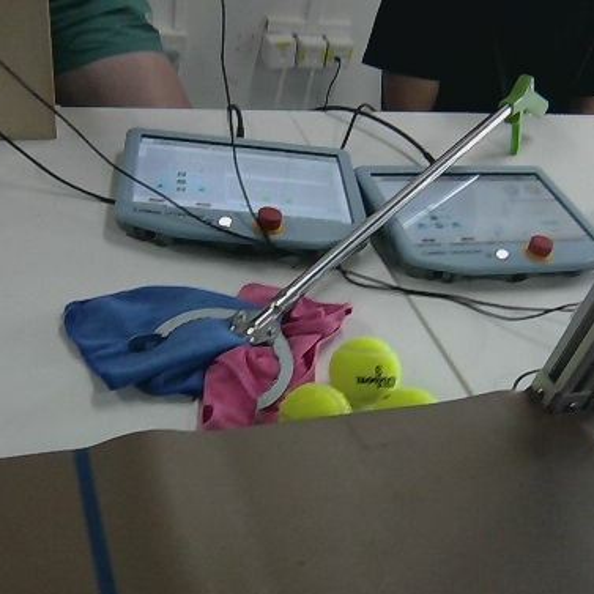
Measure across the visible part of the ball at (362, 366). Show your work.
Real size ~ 6.2 cm
Edge pixels: (348, 342), (380, 396)
Size in pixels = sqrt((380 - 348)**2 + (396 - 342)**2) = 63 px
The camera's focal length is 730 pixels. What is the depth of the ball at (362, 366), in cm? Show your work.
Distance = focal length * real size / size in pixels = 730 * 6.2 / 63 = 71.8 cm
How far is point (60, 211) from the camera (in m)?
0.860
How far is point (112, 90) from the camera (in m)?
1.142
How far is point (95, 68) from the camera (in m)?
1.129
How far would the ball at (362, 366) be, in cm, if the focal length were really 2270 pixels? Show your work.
Distance = focal length * real size / size in pixels = 2270 * 6.2 / 63 = 223.4 cm
